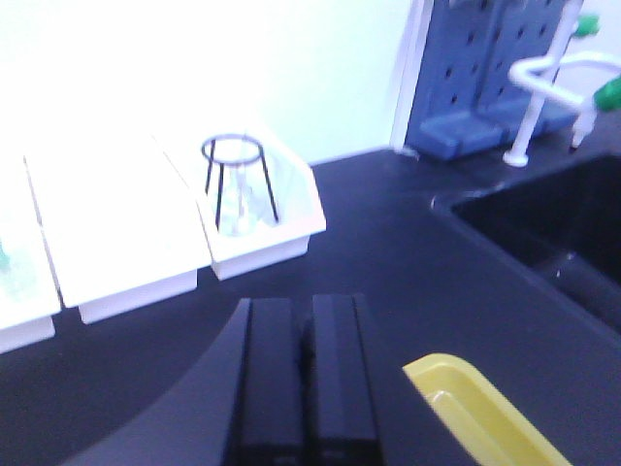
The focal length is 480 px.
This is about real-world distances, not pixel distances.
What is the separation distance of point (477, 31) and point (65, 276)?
2.552ft

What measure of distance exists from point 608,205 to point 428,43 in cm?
53.7

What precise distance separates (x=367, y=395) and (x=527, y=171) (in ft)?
3.020

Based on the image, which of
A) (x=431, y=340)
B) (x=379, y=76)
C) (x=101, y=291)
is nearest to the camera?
(x=101, y=291)

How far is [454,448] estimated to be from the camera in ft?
0.222

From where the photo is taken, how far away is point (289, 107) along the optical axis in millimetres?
779

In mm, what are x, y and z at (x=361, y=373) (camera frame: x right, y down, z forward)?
(11, 29, 86)

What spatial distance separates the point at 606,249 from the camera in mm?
1031

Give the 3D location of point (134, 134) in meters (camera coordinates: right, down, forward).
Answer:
(-0.230, -0.109, 0.667)

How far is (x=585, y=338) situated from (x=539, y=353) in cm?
7.2

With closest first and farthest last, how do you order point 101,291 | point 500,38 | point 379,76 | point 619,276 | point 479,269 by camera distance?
point 101,291 < point 479,269 < point 379,76 < point 500,38 < point 619,276

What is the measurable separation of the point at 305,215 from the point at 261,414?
1.822 feet

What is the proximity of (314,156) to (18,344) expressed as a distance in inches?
21.29

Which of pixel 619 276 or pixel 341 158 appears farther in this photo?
pixel 619 276

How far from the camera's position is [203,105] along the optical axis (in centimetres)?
69.9

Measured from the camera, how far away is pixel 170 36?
2.042ft

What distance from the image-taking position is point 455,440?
7.0cm

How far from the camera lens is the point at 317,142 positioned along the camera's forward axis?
0.849m

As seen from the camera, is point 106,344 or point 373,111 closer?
point 106,344

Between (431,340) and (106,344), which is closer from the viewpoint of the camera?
(106,344)

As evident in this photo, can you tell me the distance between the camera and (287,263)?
63.9cm

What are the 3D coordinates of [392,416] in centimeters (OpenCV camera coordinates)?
(1.4, 3.2, 7.5)

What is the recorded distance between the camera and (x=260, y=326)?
102 millimetres
